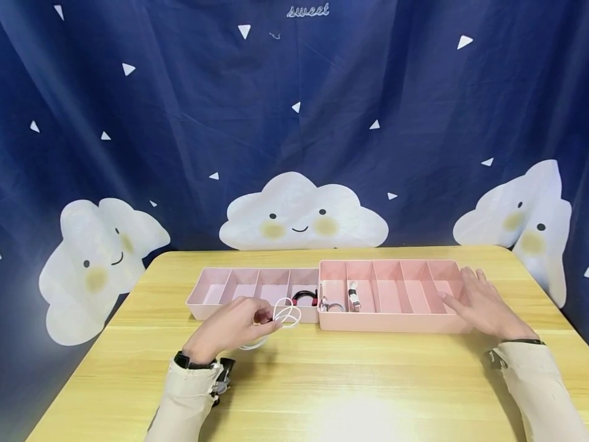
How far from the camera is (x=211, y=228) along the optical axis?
2.638ft

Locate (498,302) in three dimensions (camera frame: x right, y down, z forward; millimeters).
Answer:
(371, 164, 511)

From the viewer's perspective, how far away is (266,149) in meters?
0.646

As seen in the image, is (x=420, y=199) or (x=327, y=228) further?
(x=327, y=228)

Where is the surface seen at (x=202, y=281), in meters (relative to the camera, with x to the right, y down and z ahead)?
(-0.226, 0.164, 0.712)

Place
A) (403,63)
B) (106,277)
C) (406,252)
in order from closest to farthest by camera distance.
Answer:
(403,63) < (106,277) < (406,252)

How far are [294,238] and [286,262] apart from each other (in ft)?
0.244

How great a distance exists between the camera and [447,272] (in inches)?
25.91

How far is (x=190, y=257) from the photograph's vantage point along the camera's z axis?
870 mm

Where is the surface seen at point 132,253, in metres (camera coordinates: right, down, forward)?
(-0.436, 0.098, 0.791)

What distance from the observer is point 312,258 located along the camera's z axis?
0.820m

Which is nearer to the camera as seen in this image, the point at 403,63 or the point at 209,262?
the point at 403,63

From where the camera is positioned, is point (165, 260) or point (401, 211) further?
point (165, 260)

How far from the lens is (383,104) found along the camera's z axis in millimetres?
583

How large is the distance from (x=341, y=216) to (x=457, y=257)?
0.330 meters

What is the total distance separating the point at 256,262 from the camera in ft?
2.557

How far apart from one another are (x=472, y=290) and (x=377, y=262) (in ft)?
0.648

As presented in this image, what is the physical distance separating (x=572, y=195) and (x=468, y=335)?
14.75 inches

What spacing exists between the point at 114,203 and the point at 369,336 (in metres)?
0.709

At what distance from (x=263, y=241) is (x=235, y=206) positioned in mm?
140

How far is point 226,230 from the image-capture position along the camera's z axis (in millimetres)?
803

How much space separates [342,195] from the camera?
0.731 meters

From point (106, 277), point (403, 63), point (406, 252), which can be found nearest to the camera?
point (403, 63)
